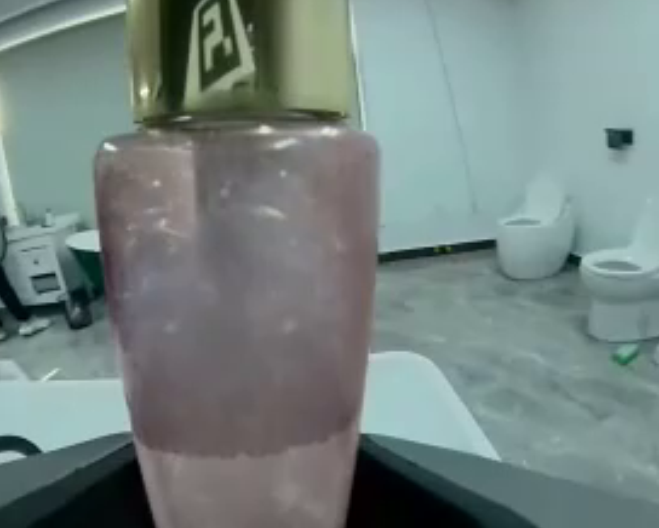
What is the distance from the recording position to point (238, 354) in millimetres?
64

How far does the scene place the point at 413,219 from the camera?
3202 millimetres

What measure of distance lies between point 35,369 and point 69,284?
0.896m

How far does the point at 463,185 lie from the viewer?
314.0 cm

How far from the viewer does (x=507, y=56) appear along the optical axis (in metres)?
2.841

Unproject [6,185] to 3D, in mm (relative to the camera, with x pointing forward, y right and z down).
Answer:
(2529, -2952, -742)

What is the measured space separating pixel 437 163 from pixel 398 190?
40.2 cm

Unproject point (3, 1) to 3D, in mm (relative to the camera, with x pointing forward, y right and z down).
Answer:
(1827, -2530, -2182)

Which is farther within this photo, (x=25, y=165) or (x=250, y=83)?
(x=25, y=165)

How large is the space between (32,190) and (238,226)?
376.8 centimetres

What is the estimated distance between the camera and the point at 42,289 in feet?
7.957

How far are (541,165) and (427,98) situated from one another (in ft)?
3.705

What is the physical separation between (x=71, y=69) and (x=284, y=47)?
3.579m

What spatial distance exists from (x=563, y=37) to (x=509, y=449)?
9.319 ft

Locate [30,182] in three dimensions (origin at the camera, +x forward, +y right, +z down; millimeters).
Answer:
(2610, -2704, -757)

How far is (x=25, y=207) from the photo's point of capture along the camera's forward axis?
2655 millimetres

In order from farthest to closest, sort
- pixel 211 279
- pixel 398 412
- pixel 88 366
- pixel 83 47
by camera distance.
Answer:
pixel 83 47 > pixel 88 366 > pixel 398 412 > pixel 211 279

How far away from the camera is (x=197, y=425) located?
6.5 centimetres

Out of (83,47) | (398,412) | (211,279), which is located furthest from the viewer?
(83,47)

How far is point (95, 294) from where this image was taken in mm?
2723

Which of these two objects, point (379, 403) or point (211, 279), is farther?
point (379, 403)

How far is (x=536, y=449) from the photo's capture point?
1.226 meters

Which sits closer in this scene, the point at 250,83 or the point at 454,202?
the point at 250,83
